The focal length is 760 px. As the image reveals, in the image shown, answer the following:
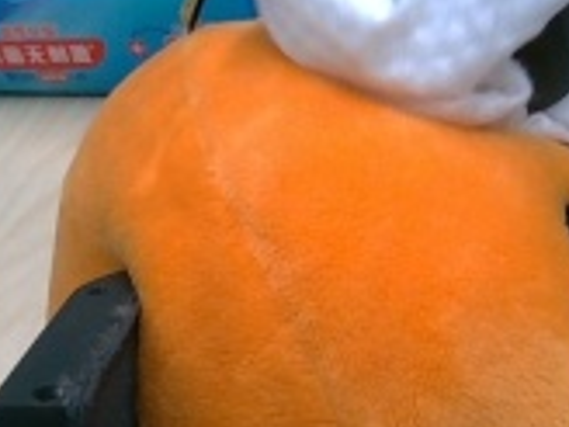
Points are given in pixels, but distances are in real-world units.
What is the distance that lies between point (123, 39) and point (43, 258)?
0.098 meters

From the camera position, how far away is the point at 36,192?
28.5cm

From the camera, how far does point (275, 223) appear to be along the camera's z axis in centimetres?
8.0

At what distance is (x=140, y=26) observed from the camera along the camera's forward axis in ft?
0.982

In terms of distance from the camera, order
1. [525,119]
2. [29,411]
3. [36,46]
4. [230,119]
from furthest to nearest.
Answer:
[36,46], [525,119], [230,119], [29,411]

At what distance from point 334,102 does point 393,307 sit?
40 mm

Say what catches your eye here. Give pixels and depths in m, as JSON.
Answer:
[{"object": "orange plush", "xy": [359, 376], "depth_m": 0.074}]

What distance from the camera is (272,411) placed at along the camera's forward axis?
0.247 feet

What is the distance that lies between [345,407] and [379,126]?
0.145ft

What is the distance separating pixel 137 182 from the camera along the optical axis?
0.091 m

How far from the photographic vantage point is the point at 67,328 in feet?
0.263

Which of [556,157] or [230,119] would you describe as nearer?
[230,119]

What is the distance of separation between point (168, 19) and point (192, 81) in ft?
0.700

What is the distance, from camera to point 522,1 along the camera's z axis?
96 mm

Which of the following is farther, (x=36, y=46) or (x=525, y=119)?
(x=36, y=46)

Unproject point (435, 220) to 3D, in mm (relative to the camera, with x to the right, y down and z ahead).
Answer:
(16, 1, 80)

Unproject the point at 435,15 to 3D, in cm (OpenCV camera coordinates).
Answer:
(2.0, -2.5, 10.0)

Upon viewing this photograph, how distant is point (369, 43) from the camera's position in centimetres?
10.3
